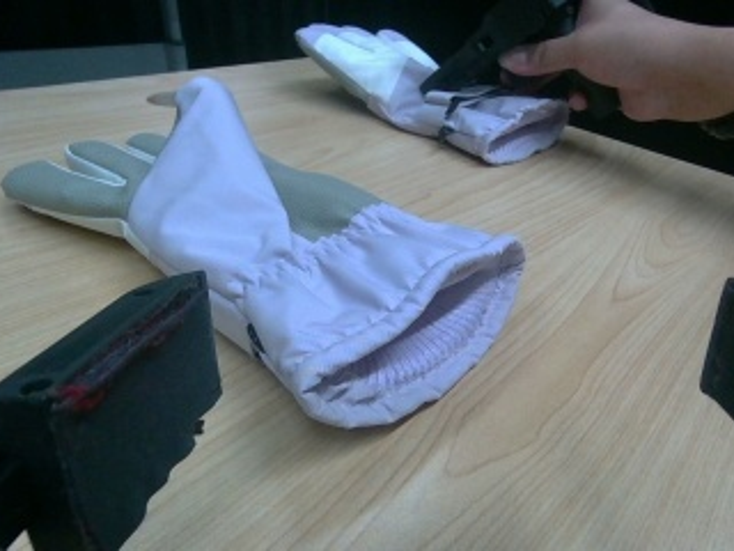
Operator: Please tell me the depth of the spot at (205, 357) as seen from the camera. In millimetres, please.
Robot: 87 mm, roughly.
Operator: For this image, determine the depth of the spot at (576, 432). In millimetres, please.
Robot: 159 mm from the camera.
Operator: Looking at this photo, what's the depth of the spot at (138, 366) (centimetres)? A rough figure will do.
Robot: It's roughly 7 cm from the lens.
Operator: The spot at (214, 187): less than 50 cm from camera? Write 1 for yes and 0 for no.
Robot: 1
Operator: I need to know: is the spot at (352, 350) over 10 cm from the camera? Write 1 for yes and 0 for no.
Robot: 1
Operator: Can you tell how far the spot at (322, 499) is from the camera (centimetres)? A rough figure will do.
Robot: It's 14 cm away.
